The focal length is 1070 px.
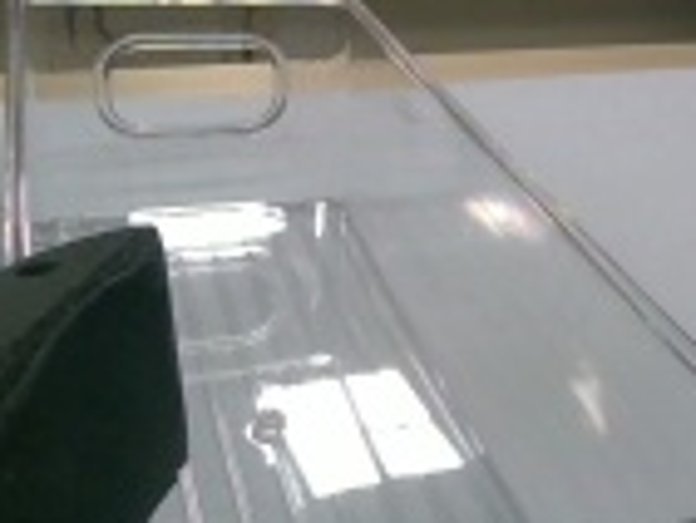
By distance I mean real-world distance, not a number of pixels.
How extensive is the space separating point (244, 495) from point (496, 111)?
0.257m

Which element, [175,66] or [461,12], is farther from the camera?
[461,12]

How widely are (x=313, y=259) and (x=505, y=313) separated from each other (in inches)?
4.46

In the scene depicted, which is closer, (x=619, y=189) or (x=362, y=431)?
(x=362, y=431)

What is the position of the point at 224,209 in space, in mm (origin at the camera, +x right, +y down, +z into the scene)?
(-38, -18, 367)

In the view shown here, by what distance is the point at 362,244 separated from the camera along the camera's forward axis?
34.0cm

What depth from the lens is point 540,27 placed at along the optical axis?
1747 millimetres

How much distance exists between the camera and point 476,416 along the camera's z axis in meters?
0.258

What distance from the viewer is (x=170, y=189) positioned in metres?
0.364

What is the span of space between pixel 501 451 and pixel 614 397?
0.204ft

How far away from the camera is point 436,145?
0.879 feet

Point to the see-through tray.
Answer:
[392,397]

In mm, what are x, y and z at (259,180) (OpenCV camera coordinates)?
(-27, -27, 365)

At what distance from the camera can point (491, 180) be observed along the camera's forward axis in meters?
0.232

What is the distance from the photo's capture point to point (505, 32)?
1.735 metres

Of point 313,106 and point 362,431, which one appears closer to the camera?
point 362,431

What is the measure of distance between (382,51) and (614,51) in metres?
0.346

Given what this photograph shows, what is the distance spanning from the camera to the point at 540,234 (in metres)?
0.211
